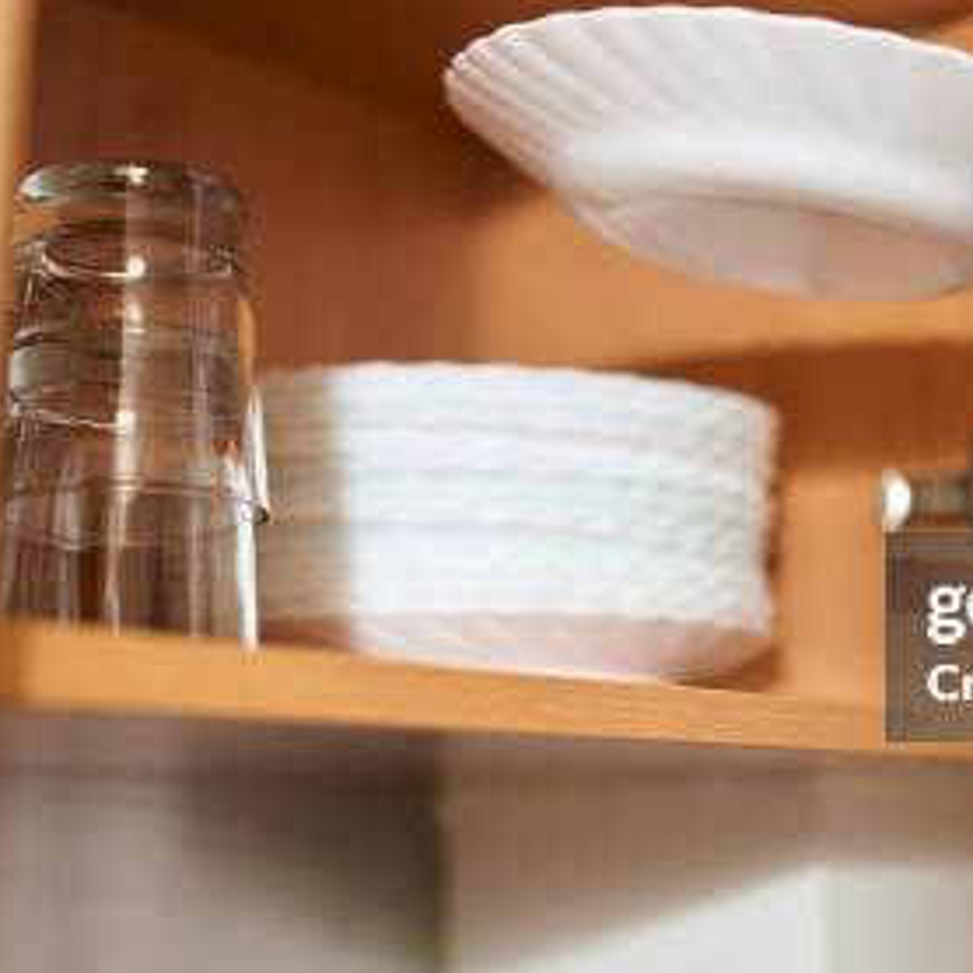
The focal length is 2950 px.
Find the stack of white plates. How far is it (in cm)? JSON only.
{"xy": [519, 516], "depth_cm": 112.2}
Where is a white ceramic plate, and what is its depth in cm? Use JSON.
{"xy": [782, 141], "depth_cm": 103.2}
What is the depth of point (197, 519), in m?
1.03
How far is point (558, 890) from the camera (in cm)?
141.6
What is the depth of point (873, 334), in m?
1.35
